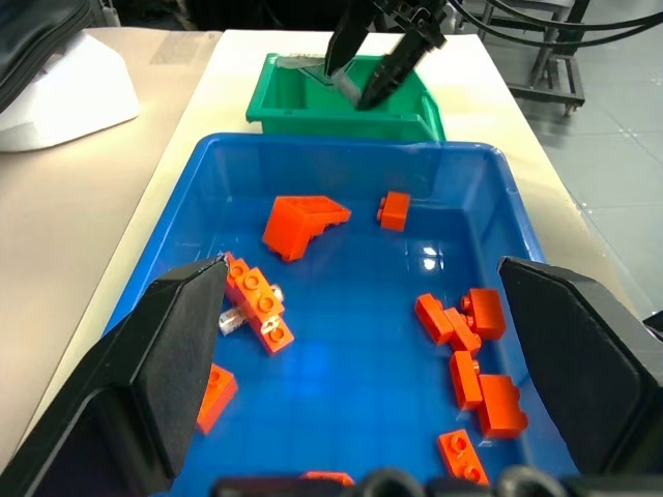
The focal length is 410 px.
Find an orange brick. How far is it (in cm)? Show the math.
Location: (454, 445)
Edge pixels: (447, 467), (475, 454)
Apparent span = sqrt((475 - 447)**2 + (467 - 454)**2) = 31 px
Real span ~ 1.6 cm
Distance from the camera = focal length * real span / apparent span = 410 * 1.6 / 31 = 21.2 cm
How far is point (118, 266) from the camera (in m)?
0.302
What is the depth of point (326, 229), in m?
0.324
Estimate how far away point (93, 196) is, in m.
0.358
